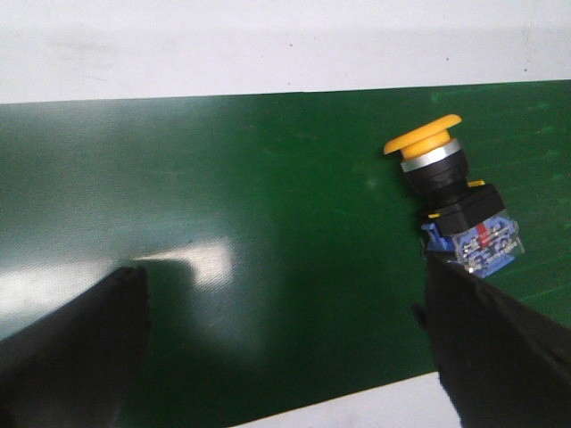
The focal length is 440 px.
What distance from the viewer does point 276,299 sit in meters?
0.206

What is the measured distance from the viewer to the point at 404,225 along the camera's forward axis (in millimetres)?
232

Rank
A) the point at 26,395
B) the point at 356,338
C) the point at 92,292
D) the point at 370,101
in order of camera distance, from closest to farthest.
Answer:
the point at 26,395
the point at 92,292
the point at 356,338
the point at 370,101

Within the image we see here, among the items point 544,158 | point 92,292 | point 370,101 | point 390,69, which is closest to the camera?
point 92,292

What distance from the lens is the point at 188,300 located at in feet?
0.642

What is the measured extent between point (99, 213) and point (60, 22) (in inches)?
5.75

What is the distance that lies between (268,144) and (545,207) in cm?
17.2

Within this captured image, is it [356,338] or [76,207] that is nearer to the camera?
[76,207]

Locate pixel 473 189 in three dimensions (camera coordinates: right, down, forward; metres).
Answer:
(0.092, -0.002, 0.217)

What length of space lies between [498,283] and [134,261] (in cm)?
19.2

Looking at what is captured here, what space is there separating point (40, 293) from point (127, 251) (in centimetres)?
3.7

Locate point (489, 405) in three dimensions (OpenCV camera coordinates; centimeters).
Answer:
(3.9, 4.1, 8.6)

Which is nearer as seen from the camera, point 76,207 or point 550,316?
point 76,207

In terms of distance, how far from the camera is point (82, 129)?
0.197m

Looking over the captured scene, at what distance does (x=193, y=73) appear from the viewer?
28.2 centimetres

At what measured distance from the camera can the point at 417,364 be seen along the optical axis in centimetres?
22.0

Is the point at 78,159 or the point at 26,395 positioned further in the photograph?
the point at 78,159

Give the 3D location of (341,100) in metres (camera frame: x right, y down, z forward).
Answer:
(0.029, -0.050, 0.235)

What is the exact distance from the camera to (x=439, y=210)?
218 mm

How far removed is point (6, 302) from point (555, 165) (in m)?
0.297

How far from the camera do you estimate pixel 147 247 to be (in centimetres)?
19.5

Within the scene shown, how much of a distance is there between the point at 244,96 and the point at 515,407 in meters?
0.178

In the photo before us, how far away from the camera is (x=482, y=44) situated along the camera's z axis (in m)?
0.347
